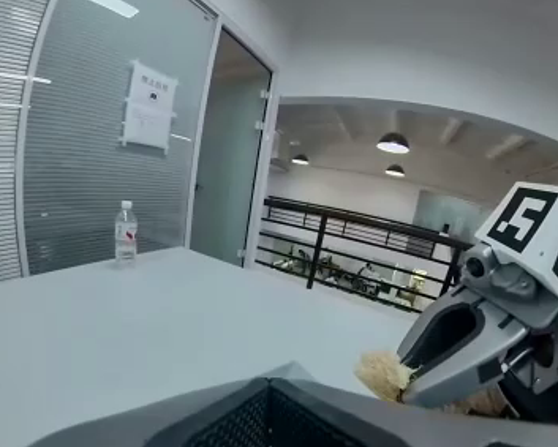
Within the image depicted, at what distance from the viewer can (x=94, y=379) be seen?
197mm

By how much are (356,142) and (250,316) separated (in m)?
3.66

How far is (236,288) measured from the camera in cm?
57.2

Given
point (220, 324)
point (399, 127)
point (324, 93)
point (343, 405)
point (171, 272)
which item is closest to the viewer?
point (343, 405)

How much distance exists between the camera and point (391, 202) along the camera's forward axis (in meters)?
3.41

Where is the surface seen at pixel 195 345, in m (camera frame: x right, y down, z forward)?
(-0.129, 0.185, 0.319)

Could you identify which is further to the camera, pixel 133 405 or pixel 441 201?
pixel 441 201

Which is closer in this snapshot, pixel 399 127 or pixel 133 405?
pixel 133 405

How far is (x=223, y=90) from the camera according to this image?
6.685 feet

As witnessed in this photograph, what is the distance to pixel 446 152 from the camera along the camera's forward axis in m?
3.05

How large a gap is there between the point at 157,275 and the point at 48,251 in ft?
2.60

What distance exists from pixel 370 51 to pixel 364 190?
2058 millimetres

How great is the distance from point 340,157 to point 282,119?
1103mm

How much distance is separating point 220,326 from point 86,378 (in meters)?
0.23

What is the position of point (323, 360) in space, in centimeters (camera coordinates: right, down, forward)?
(7.4, 21.9, 33.9)

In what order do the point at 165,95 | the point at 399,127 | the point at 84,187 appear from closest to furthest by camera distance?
1. the point at 84,187
2. the point at 165,95
3. the point at 399,127

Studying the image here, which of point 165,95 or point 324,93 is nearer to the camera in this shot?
point 165,95

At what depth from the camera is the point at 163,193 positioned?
4.590 ft

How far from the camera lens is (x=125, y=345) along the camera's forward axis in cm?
27.8

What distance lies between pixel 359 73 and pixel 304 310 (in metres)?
2.15

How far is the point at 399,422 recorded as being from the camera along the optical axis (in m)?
0.06

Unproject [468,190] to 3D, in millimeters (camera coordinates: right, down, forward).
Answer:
(2677, -554, 2940)

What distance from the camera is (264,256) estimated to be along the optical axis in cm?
292.1
